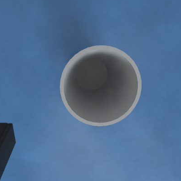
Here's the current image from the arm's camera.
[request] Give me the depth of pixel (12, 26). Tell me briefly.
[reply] From the lens, pixel (12, 26) is about 270 mm away.
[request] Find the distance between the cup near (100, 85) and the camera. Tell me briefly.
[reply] The scene depth at the cup near (100, 85) is 286 mm.
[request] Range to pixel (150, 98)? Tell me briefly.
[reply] The camera sees pixel (150, 98) at a depth of 298 mm.
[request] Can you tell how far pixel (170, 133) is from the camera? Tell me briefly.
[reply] The distance from the camera to pixel (170, 133) is 309 mm.
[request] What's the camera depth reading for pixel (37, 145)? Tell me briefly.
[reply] By my estimate, pixel (37, 145) is 299 mm from the camera.
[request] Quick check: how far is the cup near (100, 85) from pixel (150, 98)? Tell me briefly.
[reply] From the cup near (100, 85) to pixel (150, 98) it is 71 mm.
